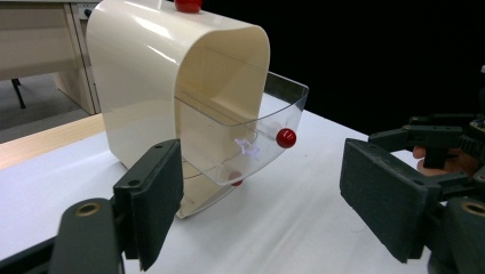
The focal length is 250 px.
How wide must the gripper open to fit around the red knob at (286, 137) in inches? Reply in plain English. Edge to edge, the red knob at (286, 137) spans 0.6 inches.
Estimate how far from the lens the red knob at (286, 137) is. [inches] Reply in plain English. Relative to the camera, the red knob at (286, 137) sits at a depth of 8.2 inches.
